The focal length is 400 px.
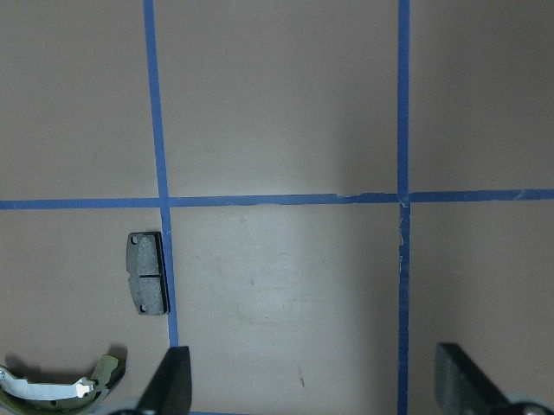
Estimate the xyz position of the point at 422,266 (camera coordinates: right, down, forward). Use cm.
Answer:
(14.0, 5.6, 39.3)

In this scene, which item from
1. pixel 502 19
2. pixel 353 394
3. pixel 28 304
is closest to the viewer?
pixel 502 19

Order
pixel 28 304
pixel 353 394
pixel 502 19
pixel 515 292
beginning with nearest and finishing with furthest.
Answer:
pixel 502 19, pixel 515 292, pixel 353 394, pixel 28 304

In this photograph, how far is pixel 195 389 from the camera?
17.39 inches

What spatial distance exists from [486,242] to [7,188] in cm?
49.8

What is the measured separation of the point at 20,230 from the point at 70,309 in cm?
10.3

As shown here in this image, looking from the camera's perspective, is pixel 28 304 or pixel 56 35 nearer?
pixel 56 35

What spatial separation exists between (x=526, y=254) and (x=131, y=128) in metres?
0.41

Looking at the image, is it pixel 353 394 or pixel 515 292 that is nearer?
pixel 515 292

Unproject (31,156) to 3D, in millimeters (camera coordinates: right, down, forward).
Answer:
(-264, -56, 426)

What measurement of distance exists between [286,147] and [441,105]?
14.8cm

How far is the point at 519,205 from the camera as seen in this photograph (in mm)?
374

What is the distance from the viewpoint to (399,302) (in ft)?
1.31

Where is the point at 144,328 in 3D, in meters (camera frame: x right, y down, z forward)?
(-0.147, 0.130, 0.438)

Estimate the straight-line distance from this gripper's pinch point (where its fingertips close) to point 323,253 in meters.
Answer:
0.24

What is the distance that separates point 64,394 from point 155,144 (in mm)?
286

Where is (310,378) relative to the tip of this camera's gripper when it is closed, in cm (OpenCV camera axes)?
(2.0, 12.1, 26.3)

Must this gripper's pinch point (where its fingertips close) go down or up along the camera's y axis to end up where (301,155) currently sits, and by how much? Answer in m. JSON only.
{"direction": "up", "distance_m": 0.110}

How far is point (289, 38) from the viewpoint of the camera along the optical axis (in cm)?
37.7

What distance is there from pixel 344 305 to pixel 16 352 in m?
0.38

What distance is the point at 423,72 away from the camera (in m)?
0.37

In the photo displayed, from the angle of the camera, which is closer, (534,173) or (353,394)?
(534,173)

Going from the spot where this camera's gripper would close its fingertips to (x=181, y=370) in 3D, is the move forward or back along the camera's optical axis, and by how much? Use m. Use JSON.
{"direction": "back", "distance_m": 0.029}

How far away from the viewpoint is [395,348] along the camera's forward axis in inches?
16.06

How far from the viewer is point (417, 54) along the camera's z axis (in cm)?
36.6

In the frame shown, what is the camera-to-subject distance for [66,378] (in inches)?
18.08

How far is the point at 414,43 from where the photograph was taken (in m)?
0.36
